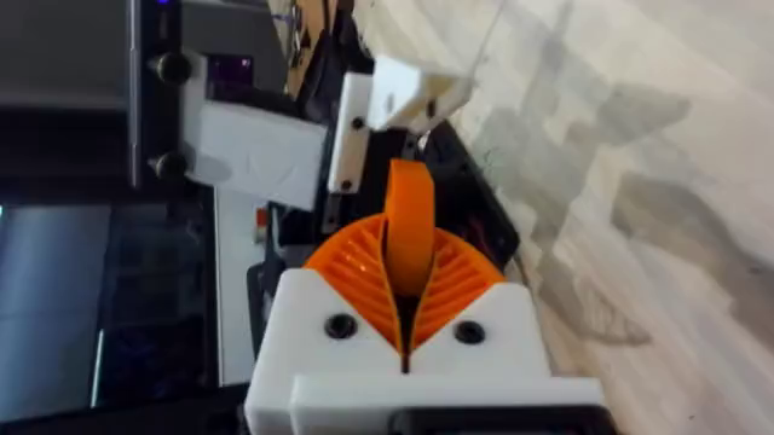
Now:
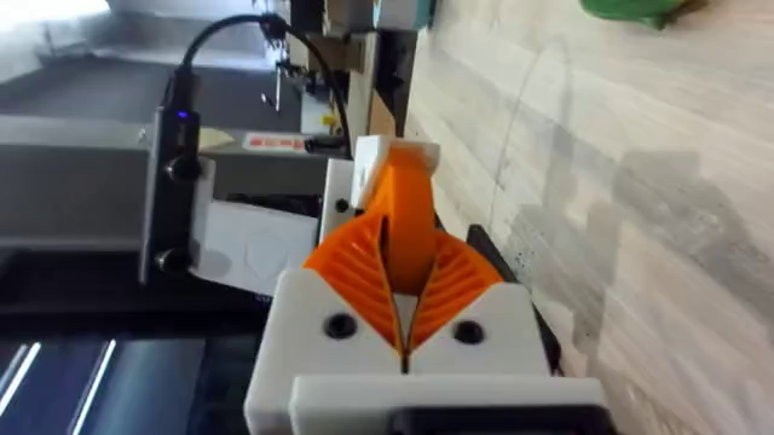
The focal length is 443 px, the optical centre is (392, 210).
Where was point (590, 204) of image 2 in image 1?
[571, 122]
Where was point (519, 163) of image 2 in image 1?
[498, 65]
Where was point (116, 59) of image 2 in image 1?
out of view
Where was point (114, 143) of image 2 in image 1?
out of view
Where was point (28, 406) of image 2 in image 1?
out of view
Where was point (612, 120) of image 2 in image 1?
[610, 40]
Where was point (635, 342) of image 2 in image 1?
[594, 243]
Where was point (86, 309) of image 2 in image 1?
out of view
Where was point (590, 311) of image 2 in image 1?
[555, 213]
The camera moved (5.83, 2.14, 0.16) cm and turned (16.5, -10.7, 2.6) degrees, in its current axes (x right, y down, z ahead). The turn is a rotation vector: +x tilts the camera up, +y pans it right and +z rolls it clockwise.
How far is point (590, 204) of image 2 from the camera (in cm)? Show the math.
Same point in image 1: (571, 122)
Lens distortion: small
Without the rotation = (571, 122) rotated by (-16.5, 10.7, -2.6) degrees = (670, 238)
Shift in x = 670 - 590 = 80 px
Pixels from centre = 670 - 392 = 278 px
Depth = (focal length * move right - pixels from centre * move ahead) / shift = (443 * 5.83 - 278 * 0.16) / 80 = (2582.69 - 44.48) / 80 = 2538.21 / 80 = 31.7 cm
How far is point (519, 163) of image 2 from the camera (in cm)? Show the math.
Same point in image 1: (498, 65)
Lens distortion: small
Without the rotation = (498, 65) rotated by (-16.5, 10.7, -2.6) degrees = (579, 187)
Shift in x = 579 - 519 = 60 px
Pixels from centre = 579 - 392 = 187 px
Depth = (focal length * move right - pixels from centre * move ahead) / shift = (443 * 5.83 - 187 * 0.16) / 60 = (2582.69 - 29.92) / 60 = 2552.77 / 60 = 42.5 cm
